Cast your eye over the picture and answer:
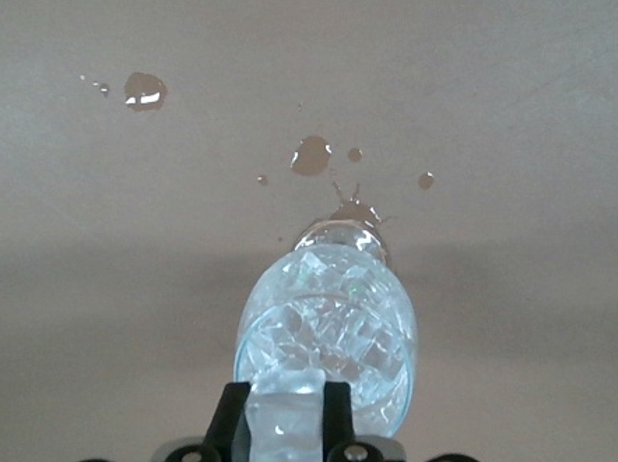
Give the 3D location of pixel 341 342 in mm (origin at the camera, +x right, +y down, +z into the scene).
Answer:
(11, 37, 182)

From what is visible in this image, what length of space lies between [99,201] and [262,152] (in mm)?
125

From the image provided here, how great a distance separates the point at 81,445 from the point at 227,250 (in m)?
0.195

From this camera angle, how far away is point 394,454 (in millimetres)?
130

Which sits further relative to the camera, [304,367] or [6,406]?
[6,406]

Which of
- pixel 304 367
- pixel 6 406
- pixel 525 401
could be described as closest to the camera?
pixel 304 367

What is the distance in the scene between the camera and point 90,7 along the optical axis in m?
0.377

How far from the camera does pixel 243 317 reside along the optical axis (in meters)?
0.197

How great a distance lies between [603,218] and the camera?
363mm

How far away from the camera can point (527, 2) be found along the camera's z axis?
349 millimetres

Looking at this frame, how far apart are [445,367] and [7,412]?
13.25 inches

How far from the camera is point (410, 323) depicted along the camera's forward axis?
0.644ft

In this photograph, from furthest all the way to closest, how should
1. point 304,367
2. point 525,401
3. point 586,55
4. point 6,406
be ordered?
point 6,406 > point 525,401 > point 586,55 > point 304,367

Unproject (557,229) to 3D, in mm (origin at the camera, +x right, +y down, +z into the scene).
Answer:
(171, -1, 367)

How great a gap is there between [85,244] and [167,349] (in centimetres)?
9.8

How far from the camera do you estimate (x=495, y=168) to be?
365 mm

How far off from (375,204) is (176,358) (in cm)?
18.6

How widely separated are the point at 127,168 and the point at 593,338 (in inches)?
13.82

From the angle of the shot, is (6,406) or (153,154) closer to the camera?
(153,154)

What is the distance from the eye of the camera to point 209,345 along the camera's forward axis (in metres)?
0.403

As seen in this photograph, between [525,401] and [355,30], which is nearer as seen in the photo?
[355,30]

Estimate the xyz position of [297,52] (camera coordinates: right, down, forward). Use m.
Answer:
(-0.008, -0.123, 0.368)

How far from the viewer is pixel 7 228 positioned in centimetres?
40.5
